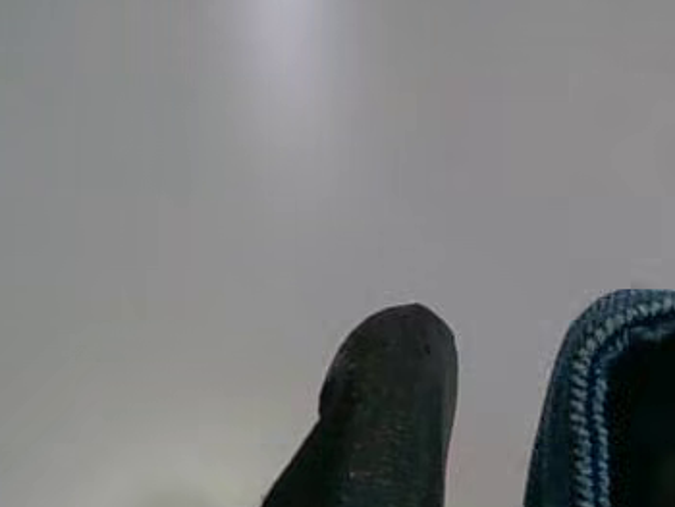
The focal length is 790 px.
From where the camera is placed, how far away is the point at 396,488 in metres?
0.062

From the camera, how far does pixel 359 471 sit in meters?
0.063

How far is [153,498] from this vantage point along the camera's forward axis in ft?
0.507

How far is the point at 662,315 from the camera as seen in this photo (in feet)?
0.228

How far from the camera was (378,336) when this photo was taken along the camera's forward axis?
0.278ft

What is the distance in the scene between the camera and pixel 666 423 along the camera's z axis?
67 mm

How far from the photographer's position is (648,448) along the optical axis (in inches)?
2.55
